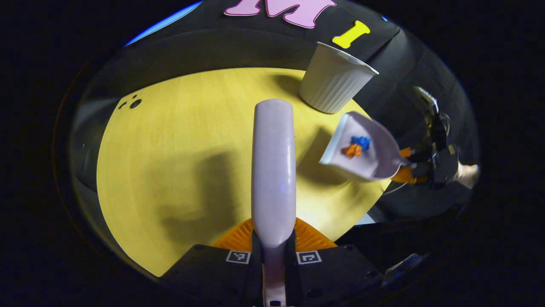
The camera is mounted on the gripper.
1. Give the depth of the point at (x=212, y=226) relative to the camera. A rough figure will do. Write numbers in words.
Six inches
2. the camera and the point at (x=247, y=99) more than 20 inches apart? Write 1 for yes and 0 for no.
0
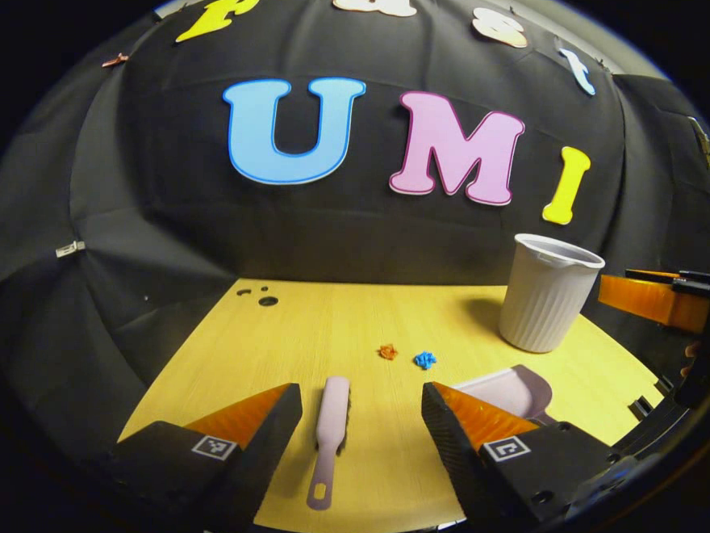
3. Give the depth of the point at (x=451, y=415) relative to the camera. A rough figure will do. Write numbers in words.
Four inches
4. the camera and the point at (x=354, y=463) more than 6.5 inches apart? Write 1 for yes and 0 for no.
1
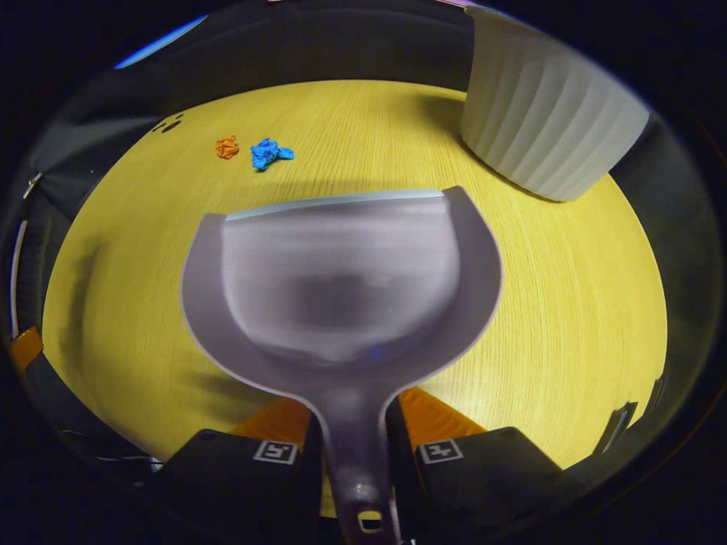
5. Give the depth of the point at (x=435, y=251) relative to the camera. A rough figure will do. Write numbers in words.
Seven inches
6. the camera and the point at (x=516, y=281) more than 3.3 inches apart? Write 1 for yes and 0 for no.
1
